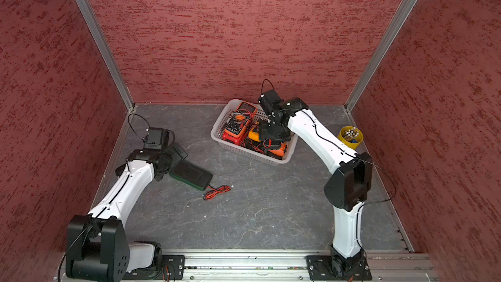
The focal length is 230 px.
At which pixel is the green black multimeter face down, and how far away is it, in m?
(199, 178), 0.928 m
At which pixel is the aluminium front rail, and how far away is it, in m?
(201, 267), 0.767 m
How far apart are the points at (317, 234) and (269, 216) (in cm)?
17.8
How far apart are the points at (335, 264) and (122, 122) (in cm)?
111.6
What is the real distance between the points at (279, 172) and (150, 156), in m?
0.580
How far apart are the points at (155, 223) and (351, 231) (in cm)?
65.1
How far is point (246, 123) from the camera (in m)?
0.977
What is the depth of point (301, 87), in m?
1.186
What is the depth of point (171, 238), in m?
0.814
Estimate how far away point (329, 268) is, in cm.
74.7
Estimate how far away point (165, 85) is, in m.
1.174
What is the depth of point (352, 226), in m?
0.589
